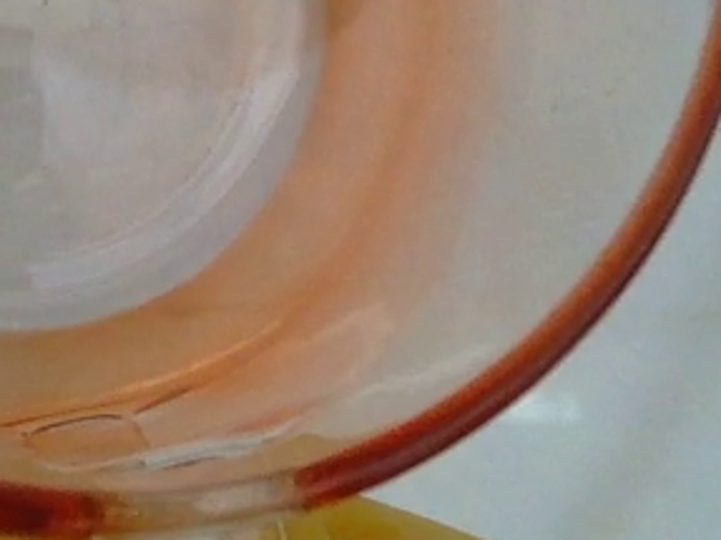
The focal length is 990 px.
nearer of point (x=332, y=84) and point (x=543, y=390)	point (x=332, y=84)
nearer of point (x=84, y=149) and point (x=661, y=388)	point (x=84, y=149)
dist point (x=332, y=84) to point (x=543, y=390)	64 millimeters
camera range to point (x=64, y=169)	127 millimeters
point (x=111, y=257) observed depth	132 millimeters
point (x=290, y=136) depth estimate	138 millimeters
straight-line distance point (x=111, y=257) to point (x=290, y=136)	30 millimeters
